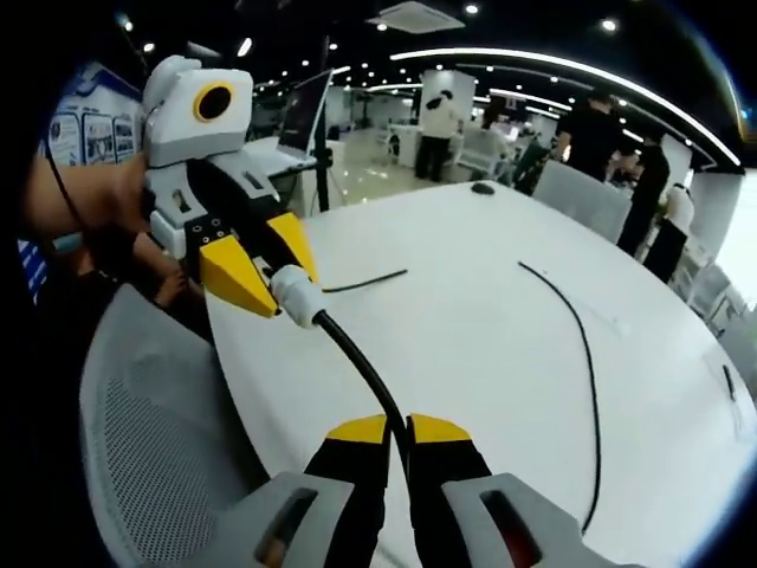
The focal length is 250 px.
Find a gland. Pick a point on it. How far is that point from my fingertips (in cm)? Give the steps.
Where the fingertips would meet: at (397, 409), depth ≈ 12.5 cm
Gland: at (297, 295), depth ≈ 10.7 cm
Forward = object depth − fingertip depth = 10.7 − 12.5 = -1.8 cm
Right of the fingertips ≈ -4.5 cm
Down from the fingertips ≈ -6.2 cm
Total distance = √(forward² + right² + down²) = √((-1.8)² + (-4.5)² + (-6.2)²) = 7.9 cm
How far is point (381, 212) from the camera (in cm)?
64.2
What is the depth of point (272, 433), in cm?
21.8
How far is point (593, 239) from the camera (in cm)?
69.7
